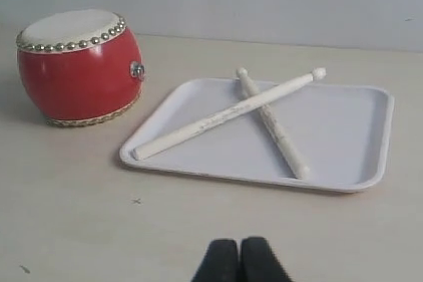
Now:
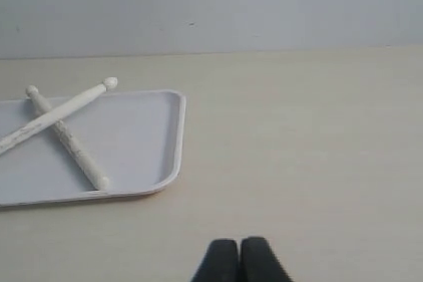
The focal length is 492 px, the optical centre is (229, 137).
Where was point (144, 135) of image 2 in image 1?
[347, 132]
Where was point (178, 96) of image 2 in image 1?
[386, 96]
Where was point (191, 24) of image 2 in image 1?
[410, 20]
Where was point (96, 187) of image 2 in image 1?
[296, 175]
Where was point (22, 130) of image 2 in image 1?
[232, 109]
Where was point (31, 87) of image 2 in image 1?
[241, 69]
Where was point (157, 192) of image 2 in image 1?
[358, 192]
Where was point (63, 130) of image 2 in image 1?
[268, 115]
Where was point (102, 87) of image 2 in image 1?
[310, 77]
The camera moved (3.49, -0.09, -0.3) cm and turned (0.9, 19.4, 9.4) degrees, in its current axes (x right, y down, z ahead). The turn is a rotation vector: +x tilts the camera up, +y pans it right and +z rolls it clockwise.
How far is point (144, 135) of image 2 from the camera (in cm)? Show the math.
Match in image 1: (347, 132)
Lens distortion: small
With the camera's turn undone = (347, 132) rotated by (-0.9, -19.4, -9.4) degrees = (177, 135)
Shift in x = 177 - 144 = 33 px
Pixels from centre = 177 - 229 = -52 px
Depth = (focal length * move right - pixels from centre * move ahead) / shift = (492 * 3.49 - (-52) * (-0.3)) / 33 = (1717.08 - 15.6) / 33 = 1701.48 / 33 = 51.6 cm
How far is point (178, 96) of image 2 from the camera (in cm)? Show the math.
Match in image 1: (386, 96)
Lens distortion: small
With the camera's turn undone = (386, 96) rotated by (-0.9, -19.4, -9.4) degrees = (207, 95)
Shift in x = 207 - 178 = 29 px
Pixels from centre = 207 - 229 = -22 px
Depth = (focal length * move right - pixels from centre * move ahead) / shift = (492 * 3.49 - (-22) * (-0.3)) / 29 = (1717.08 - 6.6) / 29 = 1710.48 / 29 = 59.0 cm
